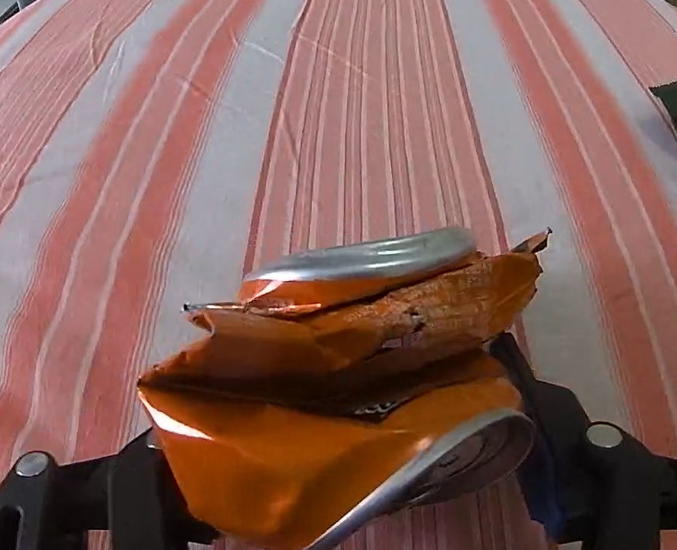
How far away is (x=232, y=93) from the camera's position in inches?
7.65

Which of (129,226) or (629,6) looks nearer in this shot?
(129,226)

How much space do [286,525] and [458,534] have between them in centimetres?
5.8

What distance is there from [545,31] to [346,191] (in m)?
0.180

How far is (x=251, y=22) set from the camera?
9.04 inches

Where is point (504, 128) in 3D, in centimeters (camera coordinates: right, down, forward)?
(6.8, -6.1, 18.0)

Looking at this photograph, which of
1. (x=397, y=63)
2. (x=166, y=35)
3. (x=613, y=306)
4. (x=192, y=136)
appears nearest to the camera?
(x=613, y=306)

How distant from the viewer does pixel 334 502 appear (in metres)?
0.065

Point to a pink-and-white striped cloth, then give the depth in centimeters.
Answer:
(388,66), 20.4 centimeters

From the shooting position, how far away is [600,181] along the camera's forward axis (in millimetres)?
163

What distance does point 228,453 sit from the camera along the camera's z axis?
67 mm

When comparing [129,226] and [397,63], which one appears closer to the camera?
[129,226]

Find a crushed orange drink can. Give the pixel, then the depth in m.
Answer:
(326,395), 0.080 m

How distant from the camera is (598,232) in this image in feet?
0.491

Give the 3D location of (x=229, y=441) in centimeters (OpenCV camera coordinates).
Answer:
(-1.7, 2.6, 6.8)

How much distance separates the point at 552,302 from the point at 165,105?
0.176 meters

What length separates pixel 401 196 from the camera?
0.160 meters

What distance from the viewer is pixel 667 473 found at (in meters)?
0.064
